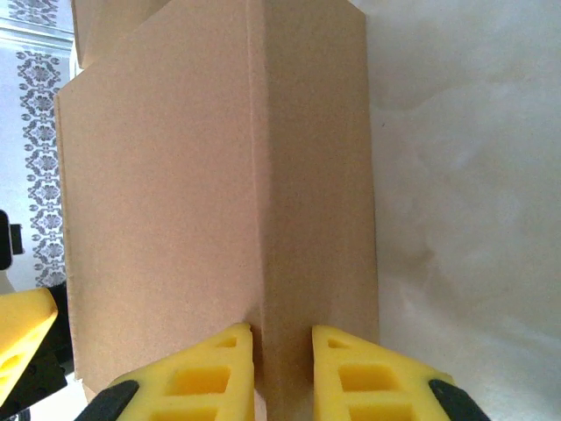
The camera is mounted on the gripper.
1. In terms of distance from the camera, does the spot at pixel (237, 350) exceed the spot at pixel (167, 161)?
No
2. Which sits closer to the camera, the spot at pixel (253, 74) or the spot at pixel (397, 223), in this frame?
The spot at pixel (253, 74)
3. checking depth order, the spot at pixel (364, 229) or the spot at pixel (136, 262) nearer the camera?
The spot at pixel (364, 229)
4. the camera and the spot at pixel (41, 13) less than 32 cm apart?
No
